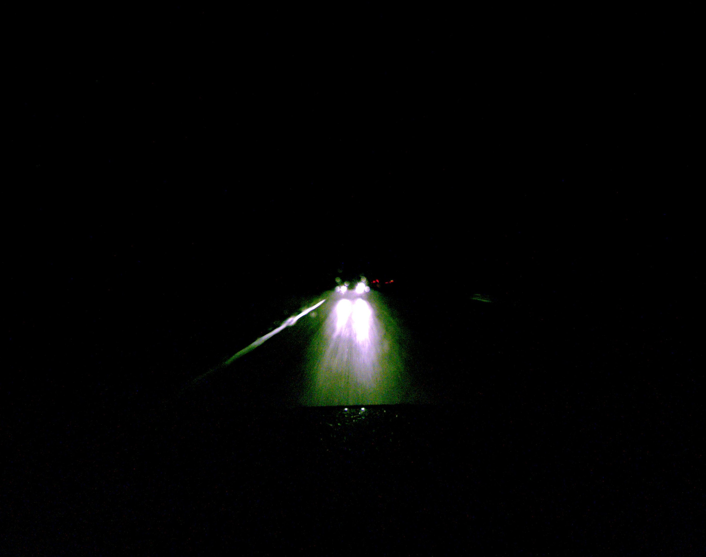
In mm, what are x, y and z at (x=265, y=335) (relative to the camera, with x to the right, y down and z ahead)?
(-2540, 1552, 7072)

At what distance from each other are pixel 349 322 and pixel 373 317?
162 centimetres

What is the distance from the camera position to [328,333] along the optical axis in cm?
795

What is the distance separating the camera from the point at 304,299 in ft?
59.9

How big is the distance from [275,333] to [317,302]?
887 centimetres

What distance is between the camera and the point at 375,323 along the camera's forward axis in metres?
9.29

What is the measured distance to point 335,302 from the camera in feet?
60.5

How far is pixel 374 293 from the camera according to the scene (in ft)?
90.9

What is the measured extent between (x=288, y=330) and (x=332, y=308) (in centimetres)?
608

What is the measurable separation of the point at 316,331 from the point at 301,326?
1.11 meters

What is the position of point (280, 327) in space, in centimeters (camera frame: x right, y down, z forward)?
(-253, 158, 851)

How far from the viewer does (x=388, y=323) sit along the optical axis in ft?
30.6

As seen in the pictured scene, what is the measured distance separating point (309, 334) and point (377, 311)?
5509mm

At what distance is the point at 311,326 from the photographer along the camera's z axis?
29.8ft

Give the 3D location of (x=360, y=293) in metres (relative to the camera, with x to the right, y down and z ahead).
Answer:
(0.56, 1.20, 24.26)

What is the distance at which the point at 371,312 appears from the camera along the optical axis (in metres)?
12.3

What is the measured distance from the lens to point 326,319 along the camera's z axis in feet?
34.8
